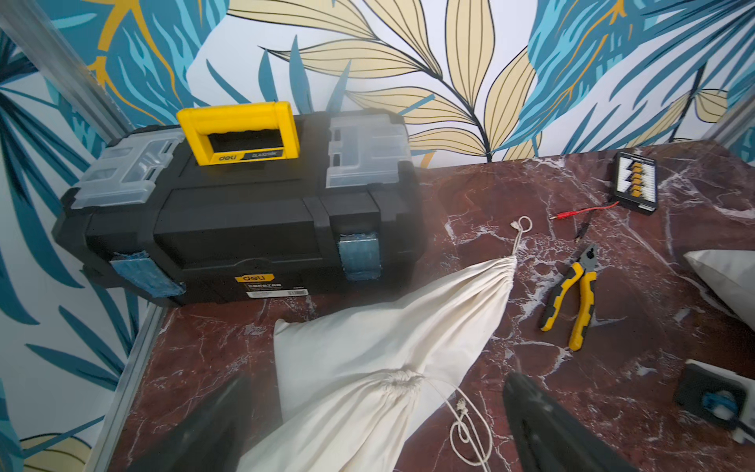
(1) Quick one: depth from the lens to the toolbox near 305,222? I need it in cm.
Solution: 27.5 cm.
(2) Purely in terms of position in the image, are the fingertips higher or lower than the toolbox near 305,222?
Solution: Lower.
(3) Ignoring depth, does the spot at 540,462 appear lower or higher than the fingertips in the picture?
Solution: Lower.
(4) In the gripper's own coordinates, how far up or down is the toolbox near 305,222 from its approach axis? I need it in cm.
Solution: Down by 2.5 cm.
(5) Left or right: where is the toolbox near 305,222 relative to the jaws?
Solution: Left.
